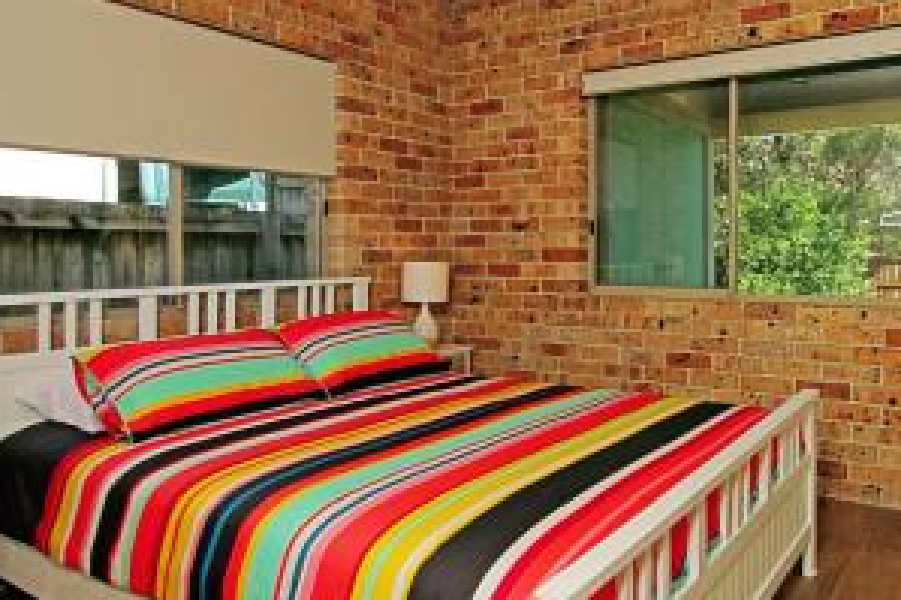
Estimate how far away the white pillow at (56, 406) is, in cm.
238.9
